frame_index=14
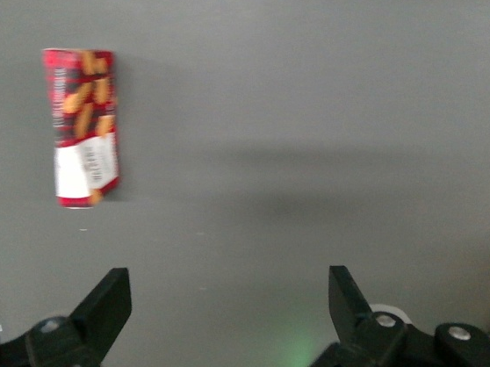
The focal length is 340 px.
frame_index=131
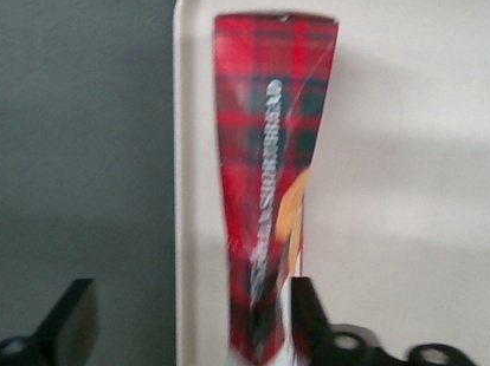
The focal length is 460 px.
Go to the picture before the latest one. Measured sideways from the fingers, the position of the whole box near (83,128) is 22 cm left.
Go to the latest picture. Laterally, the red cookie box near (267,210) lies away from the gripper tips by 3 cm right.
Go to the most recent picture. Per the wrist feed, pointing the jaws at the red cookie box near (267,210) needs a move up.
